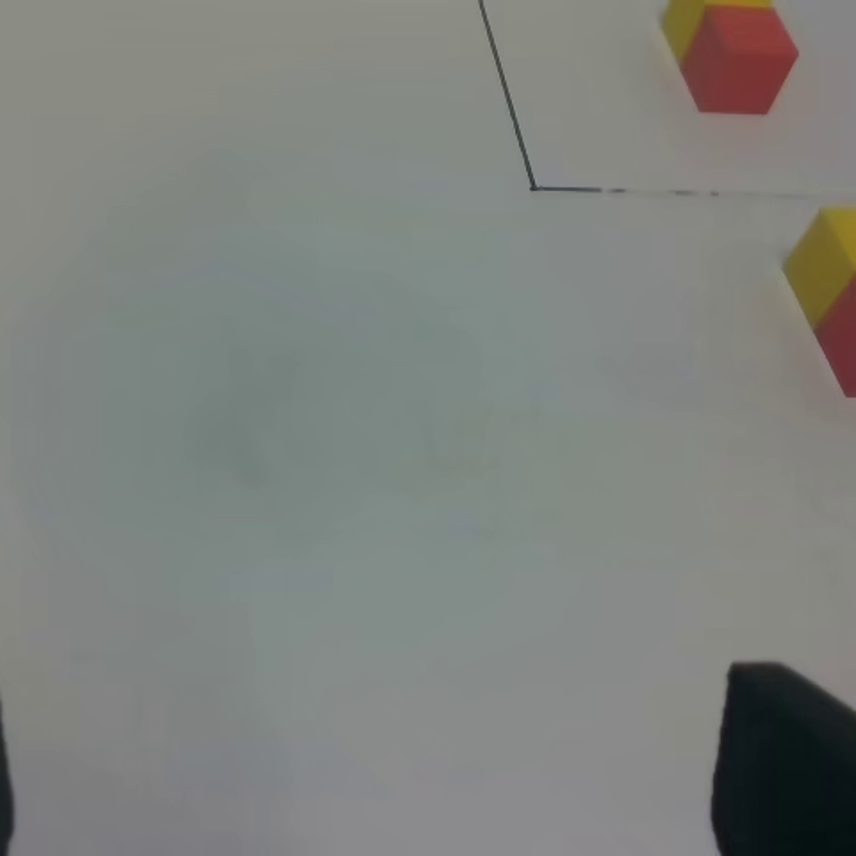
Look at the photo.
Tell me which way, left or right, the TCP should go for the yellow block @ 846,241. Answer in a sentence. The yellow block @ 846,241 is positioned to the gripper's right.
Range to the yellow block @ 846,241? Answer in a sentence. The depth at the yellow block @ 846,241 is 0.484 metres.
